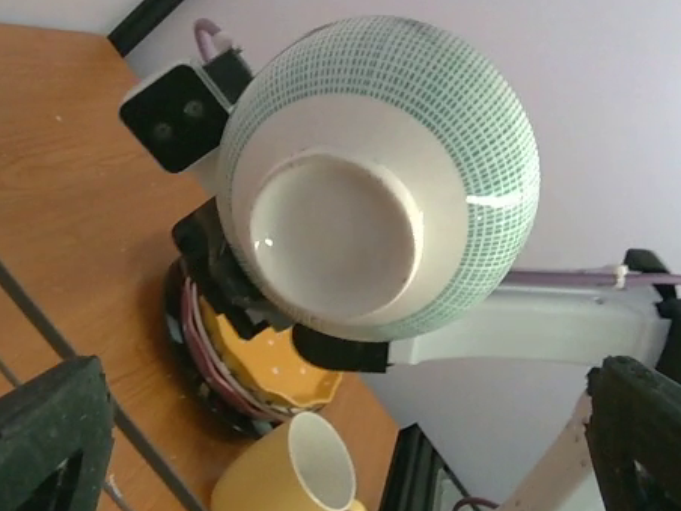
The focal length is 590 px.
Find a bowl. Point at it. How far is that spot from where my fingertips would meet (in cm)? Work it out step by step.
Where the fingertips would meet: pixel (350, 392), depth ≈ 9.5 cm
Bowl: pixel (378, 178), depth ≈ 14.2 cm
Ahead = object depth − fingertip depth = 14.2 − 9.5 = 4.7 cm
Right of the fingertips ≈ 0.8 cm
Down from the fingertips ≈ -3.4 cm
Distance = √(ahead² + right² + down²) = √(4.7² + 0.8² + (-3.4)²) = 5.9 cm
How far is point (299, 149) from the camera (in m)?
0.153
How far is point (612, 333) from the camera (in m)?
0.372
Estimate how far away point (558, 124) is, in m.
0.763
